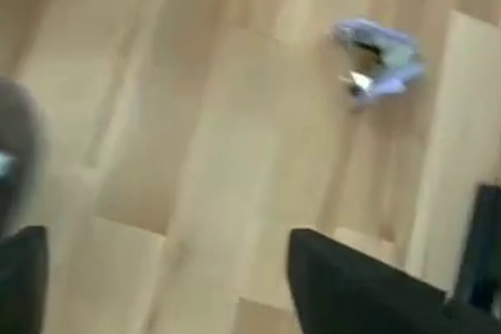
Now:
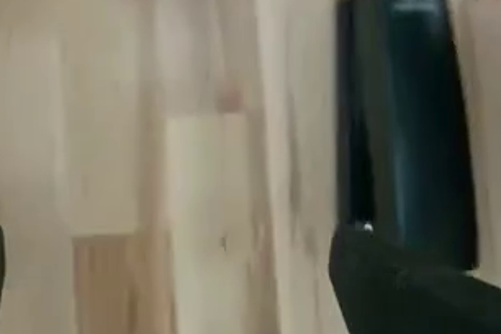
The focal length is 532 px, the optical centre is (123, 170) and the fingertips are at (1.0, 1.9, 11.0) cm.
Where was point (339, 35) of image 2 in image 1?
[476, 212]
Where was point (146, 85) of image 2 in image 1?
[332, 193]
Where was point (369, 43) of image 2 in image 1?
out of view
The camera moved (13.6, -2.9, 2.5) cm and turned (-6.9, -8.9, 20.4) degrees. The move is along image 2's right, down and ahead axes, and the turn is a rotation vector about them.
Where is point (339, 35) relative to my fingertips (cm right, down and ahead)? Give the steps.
In image 1: (476, 212)
Lens distortion: small
With the camera's turn undone = (476, 212) rotated by (6.9, 8.9, -20.4) degrees = (593, -9)
Parallax in x = 593 - 339 = 254 px
Pixels from centre = 593 - 123 = 470 px
Depth = (focal length * move right - pixels from centre * move ahead) / parallax = (532 * 13.6 - 470 * 2.5) / 254 = (7235.2 - 1175) / 254 = 6060.2 / 254 = 23.9 cm
Right of the camera = (x - centre x) * depth / focal length = (339 - 123) * 23.9 / 532 = 9.7 cm
Down from the camera = (y - centre y) * depth / focal length = (35 - 170) * 23.9 / 532 = -6.1 cm
From the fingertips = (right, down, depth) - fingertips = (9.7, -6.1, 23.9) - (1.0, 1.9, 11.0) = (8.7, -8.0, 12.9) cm
Would the fingertips close on that exact spot? no
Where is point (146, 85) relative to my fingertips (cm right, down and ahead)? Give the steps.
In image 1: (332, 193)
Lens distortion: small
With the camera's turn undone = (332, 193) rotated by (6.9, 8.9, -20.4) degrees = (418, 33)
Parallax in x = 418 - 146 = 272 px
Pixels from centre = 418 - 123 = 295 px
Depth = (focal length * move right - pixels from centre * move ahead) / parallax = (532 * 13.6 - 295 * 2.5) / 272 = (7235.2 - 737.5) / 272 = 6497.7 / 272 = 23.9 cm
Right of the camera = (x - centre x) * depth / focal length = (146 - 123) * 23.9 / 532 = 1.0 cm
Down from the camera = (y - centre y) * depth / focal length = (85 - 170) * 23.9 / 532 = -3.8 cm
From the fingertips = (right, down, depth) - fingertips = (1.0, -3.8, 23.9) - (1.0, 1.9, 11.0) = (0.0, -5.7, 12.9) cm
Would the fingertips close on that exact spot? no
